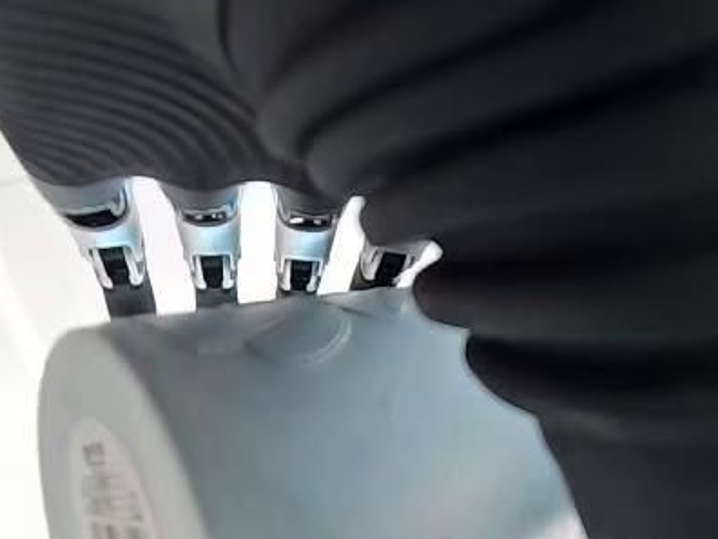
Query: Looking from the camera, how much further away is the surface at (231, 320) than the surface at (561, 407)? (in millimetres) Return JSON.
Result: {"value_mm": 20}
Query: Could you estimate how far the surface at (490, 382) is from the camera? (in millimetres) Return JSON.
Result: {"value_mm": 74}
Query: which is nearer, the surface at (51, 474) or the surface at (115, 98)
Return JSON.
Result: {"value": "surface at (115, 98)"}
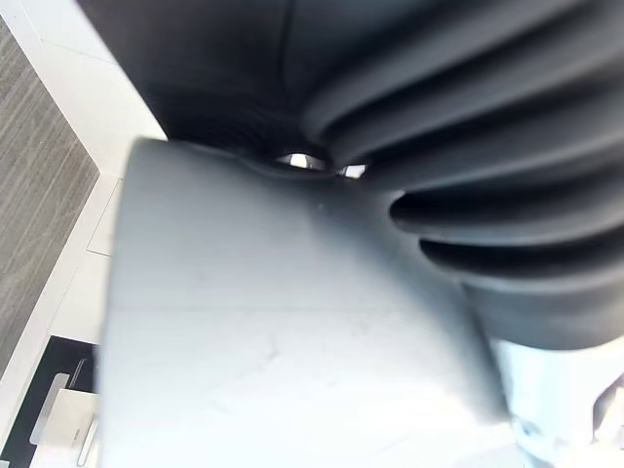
Query: Could you estimate how far the surface at (213, 268) is from the camera? (in millimetres) Return JSON.
Result: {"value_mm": 63}
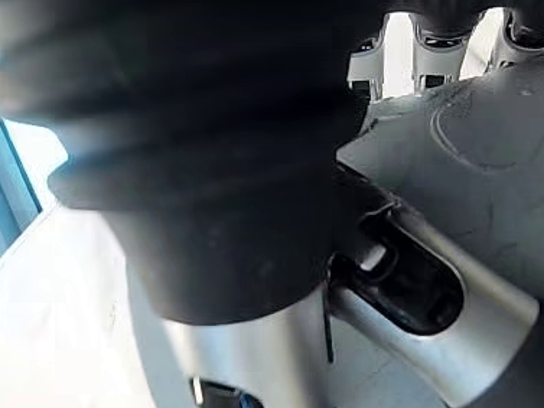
Query: Could you estimate how far the surface at (409, 212) is from the camera? (in millimetres) Return JSON.
Result: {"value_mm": 80}
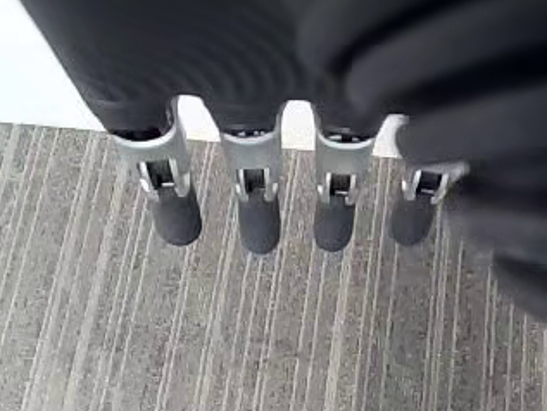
Query: Could you estimate how far the surface at (78, 221) is from the camera? (in millimetres) Return JSON.
Result: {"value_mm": 659}
